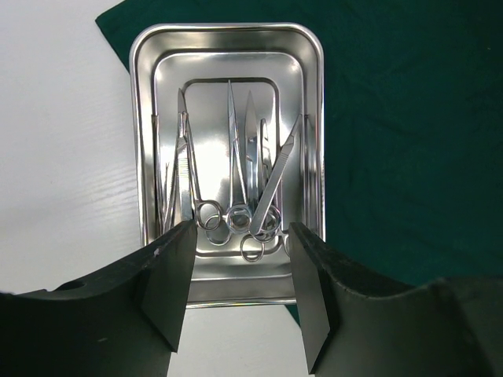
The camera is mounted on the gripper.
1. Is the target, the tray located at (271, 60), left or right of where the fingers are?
right
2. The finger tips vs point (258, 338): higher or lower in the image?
higher
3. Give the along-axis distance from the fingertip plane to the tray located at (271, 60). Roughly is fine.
around 20 centimetres
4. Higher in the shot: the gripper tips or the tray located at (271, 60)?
the tray located at (271, 60)
